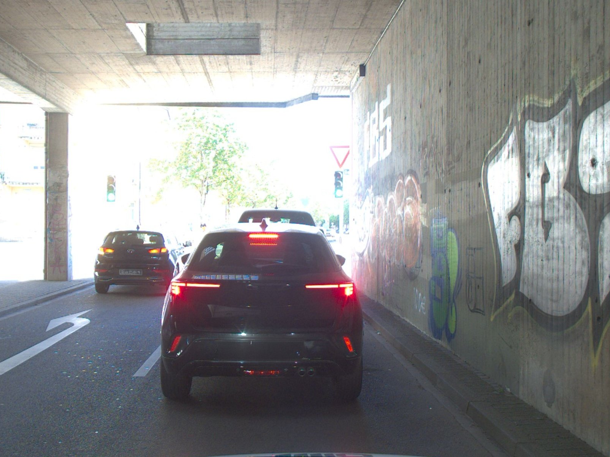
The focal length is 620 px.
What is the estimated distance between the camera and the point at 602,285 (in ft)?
13.6

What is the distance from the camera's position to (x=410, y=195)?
9560 millimetres

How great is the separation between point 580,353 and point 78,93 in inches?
567

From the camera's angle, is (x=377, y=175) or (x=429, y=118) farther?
(x=377, y=175)

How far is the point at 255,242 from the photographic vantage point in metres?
5.10

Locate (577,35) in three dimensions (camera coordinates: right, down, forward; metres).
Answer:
(1.97, -1.33, 4.50)

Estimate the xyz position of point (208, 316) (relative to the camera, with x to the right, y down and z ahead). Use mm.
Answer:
(-793, 688, 5046)

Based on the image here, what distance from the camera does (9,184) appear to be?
4552 centimetres

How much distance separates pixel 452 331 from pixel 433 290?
38.1 inches

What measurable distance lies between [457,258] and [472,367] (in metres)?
1.31

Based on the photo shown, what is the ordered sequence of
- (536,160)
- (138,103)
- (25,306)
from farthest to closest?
(138,103)
(25,306)
(536,160)

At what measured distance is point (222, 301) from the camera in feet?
16.0

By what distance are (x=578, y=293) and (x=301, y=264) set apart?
209cm

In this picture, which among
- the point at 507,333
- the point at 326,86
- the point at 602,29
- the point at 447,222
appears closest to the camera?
the point at 602,29

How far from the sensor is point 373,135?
41.7 feet

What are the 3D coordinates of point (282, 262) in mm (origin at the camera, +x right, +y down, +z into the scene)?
(-184, 264, 5065)

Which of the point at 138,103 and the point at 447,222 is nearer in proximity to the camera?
the point at 447,222

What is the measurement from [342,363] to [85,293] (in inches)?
383

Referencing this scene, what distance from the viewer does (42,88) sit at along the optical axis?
43.5ft

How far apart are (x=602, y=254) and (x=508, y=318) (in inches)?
66.2

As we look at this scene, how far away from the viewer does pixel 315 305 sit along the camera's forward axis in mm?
5046

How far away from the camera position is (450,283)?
743cm

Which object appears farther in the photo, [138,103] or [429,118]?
[138,103]
